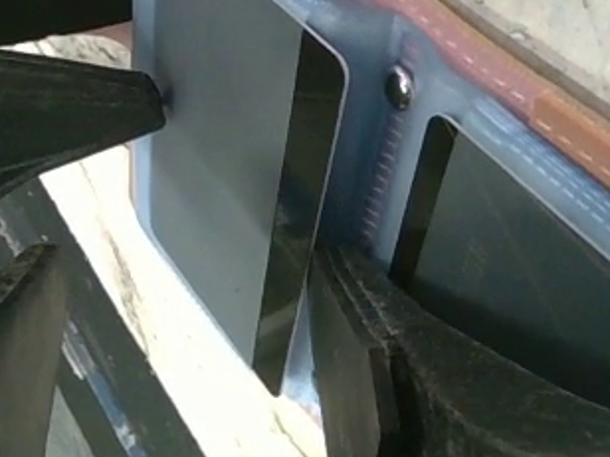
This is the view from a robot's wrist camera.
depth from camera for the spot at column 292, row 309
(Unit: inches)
6.3 in
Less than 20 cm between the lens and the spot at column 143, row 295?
no
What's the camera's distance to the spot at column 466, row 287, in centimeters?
12.2 cm
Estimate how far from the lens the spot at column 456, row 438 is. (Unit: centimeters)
6.8 cm
